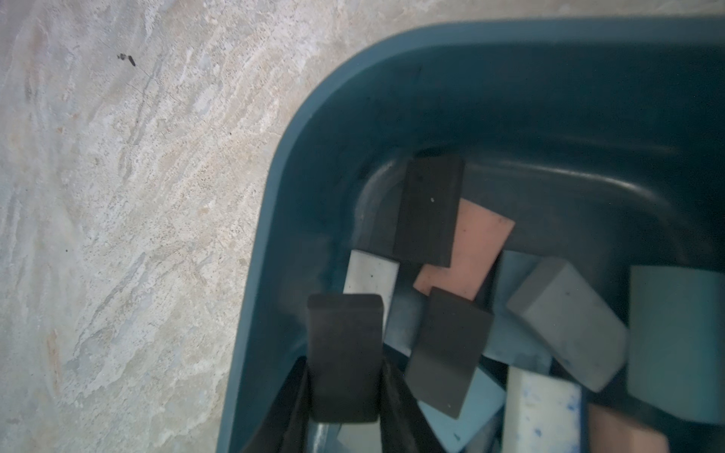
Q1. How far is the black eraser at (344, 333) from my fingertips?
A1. approximately 2.4 centimetres

